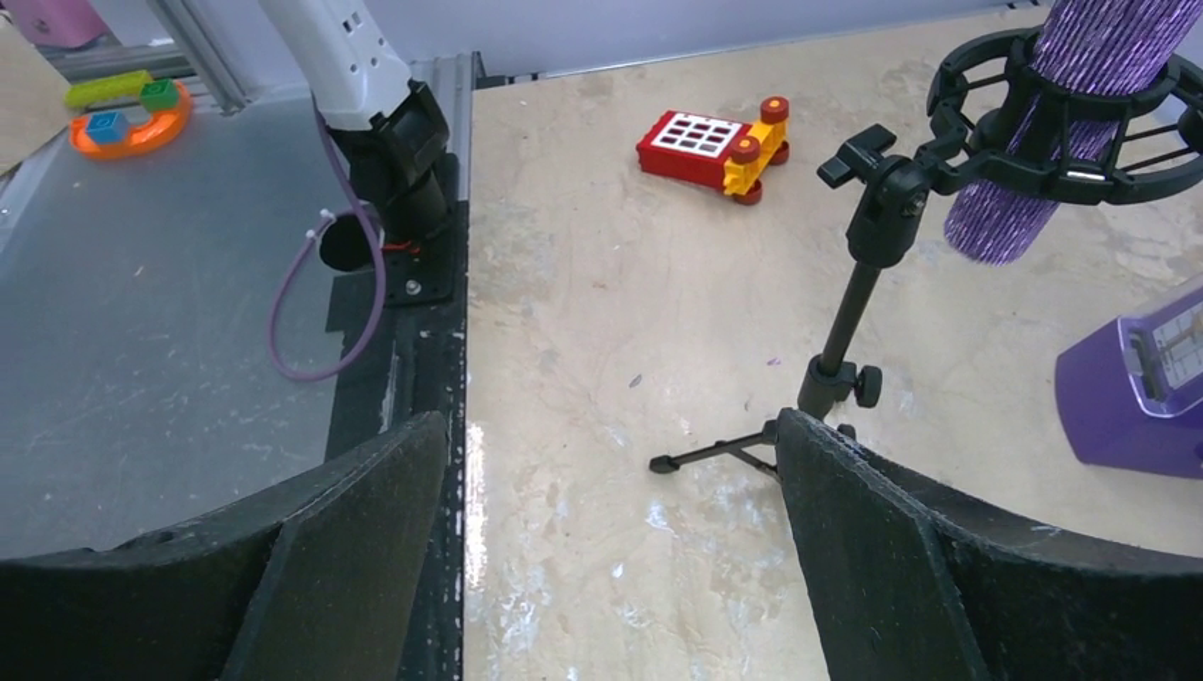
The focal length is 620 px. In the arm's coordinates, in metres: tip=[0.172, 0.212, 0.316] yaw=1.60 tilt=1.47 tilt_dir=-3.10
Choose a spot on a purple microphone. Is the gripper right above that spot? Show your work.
Purple microphone: pixel (1108, 41)
Spot straight below the gripper: (649, 679)
Gap right in the picture ≈ 0.161 m
Gap up in the picture ≈ 0.123 m
Picture right, in the arm's axes = (cos(yaw), sin(yaw)) = (cos(1.60), sin(1.60)) = (-0.029, 1.000)
Picture up, in the arm's axes = (-sin(yaw), cos(yaw)) = (-1.000, -0.029)
Move = gap right × picture right + gap up × picture up = 0.161 × (-0.029, 1.000) + 0.123 × (-1.000, -0.029) = (-0.128, 0.157) m
Goal = tip + move = (0.172, 0.212) + (-0.128, 0.157) = (0.044, 0.369) m
Length of the move = √((-0.128)² + 0.157²) = 0.203 m
Lined up (within 0.02 m)? 0.203 ≥ 0.02, so no
